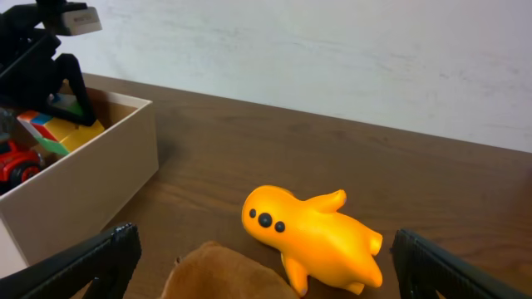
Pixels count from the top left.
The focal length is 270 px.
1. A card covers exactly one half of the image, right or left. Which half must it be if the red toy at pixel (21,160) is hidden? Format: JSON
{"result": "left"}
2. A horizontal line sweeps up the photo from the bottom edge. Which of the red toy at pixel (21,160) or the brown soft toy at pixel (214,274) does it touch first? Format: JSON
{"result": "the brown soft toy"}
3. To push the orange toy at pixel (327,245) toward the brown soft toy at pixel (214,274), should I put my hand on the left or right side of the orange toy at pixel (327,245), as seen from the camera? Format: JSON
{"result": "right"}
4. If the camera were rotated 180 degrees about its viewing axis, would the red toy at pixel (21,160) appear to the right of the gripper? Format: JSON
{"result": "yes"}
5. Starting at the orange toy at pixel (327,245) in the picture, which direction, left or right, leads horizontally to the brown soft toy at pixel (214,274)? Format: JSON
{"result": "left"}
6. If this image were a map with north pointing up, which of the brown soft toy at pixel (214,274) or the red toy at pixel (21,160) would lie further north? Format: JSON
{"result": "the red toy"}
